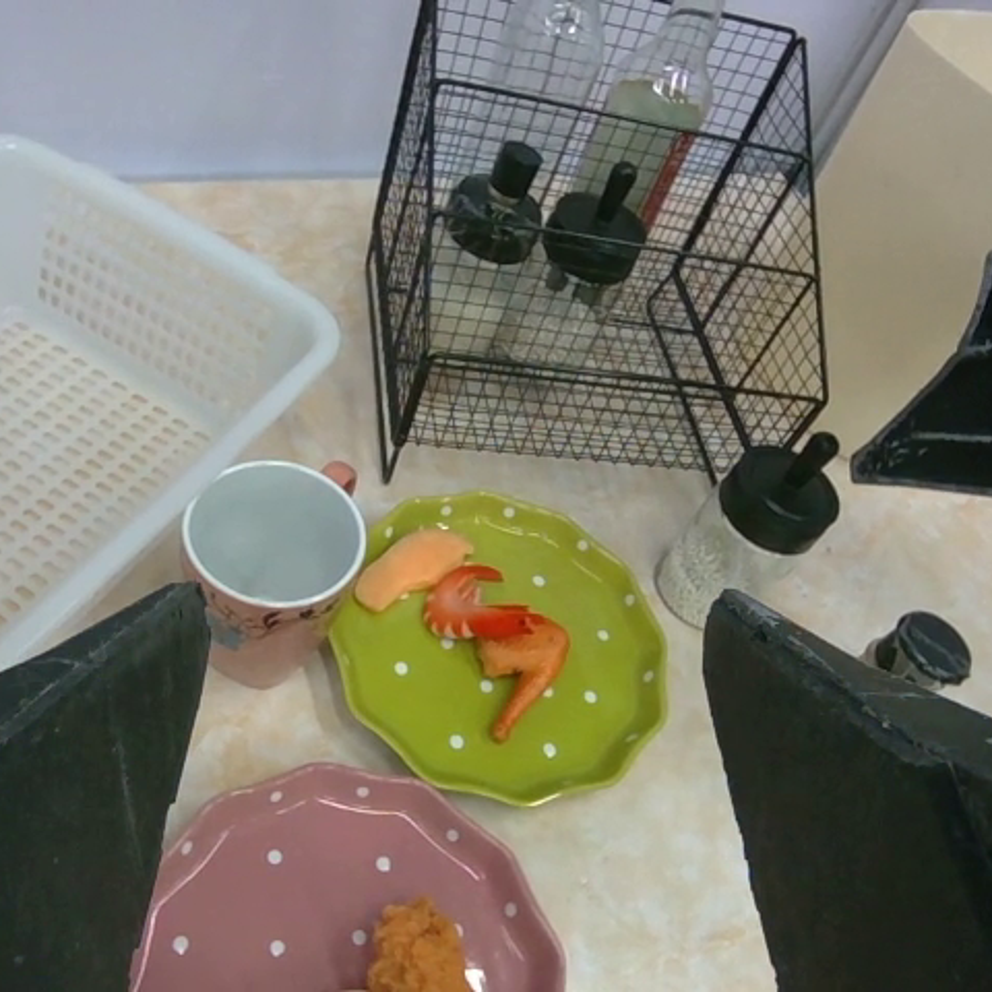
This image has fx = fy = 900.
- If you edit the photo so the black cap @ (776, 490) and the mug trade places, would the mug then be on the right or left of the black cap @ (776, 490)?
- Right.
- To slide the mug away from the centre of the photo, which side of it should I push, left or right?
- Right.
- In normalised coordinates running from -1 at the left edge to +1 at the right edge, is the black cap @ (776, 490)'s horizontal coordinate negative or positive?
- Positive.
